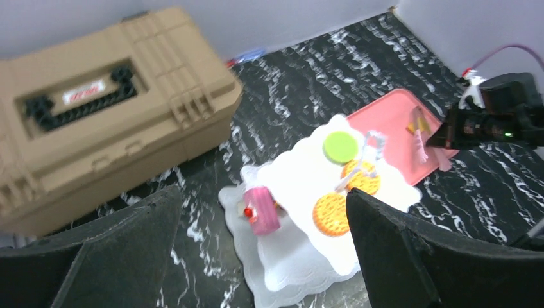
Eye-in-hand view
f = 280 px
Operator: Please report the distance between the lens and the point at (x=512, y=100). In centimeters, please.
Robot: 46.3 cm
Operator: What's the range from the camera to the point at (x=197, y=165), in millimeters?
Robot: 604 mm
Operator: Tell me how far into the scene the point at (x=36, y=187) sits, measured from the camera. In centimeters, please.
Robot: 35.3 cm
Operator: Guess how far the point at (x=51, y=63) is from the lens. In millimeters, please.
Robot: 418 mm
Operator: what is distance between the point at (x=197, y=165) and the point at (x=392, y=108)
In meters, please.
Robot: 0.515 m
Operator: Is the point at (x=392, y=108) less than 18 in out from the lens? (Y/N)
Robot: N
